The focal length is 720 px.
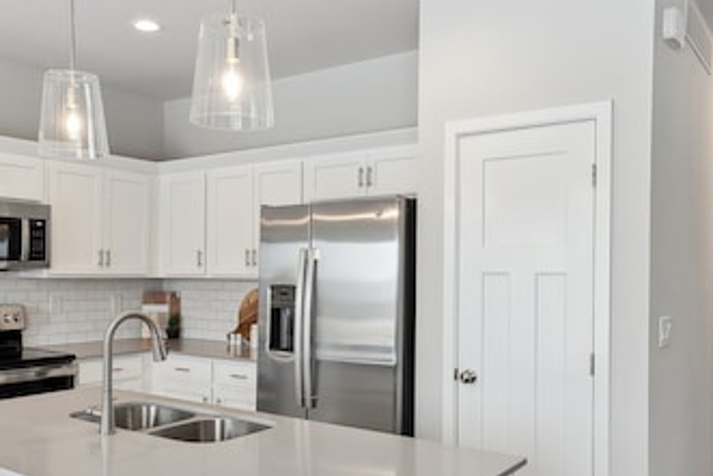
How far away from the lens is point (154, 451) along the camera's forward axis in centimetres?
201

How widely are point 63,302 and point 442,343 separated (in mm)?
2869

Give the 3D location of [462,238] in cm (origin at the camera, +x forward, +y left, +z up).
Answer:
(338, -48, -1)

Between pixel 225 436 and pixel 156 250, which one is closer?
pixel 225 436

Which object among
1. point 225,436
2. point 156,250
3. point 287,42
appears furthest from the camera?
point 156,250

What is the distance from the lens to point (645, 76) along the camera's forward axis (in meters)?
2.97

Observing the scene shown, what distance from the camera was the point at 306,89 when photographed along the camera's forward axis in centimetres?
506

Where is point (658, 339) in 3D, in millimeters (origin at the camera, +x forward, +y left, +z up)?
(3077, -1259, -431)

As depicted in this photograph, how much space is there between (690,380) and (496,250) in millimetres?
1280

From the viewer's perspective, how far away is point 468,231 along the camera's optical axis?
3366mm

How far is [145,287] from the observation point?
552 centimetres

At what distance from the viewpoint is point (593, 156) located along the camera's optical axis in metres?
3.07

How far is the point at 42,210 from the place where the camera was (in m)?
4.36

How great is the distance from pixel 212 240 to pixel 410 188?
1.60 m

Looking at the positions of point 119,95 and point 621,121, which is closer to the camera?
point 621,121

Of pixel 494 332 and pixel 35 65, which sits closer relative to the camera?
pixel 494 332

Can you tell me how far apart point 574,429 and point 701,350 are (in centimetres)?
126

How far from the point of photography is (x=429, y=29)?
3547 millimetres

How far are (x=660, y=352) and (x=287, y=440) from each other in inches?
69.4

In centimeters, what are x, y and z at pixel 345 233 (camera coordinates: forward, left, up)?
(363, 6, 2)

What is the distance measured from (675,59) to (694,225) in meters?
0.87

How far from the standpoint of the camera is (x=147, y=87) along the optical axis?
17.6ft

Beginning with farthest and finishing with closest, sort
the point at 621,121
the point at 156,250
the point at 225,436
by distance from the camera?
1. the point at 156,250
2. the point at 621,121
3. the point at 225,436
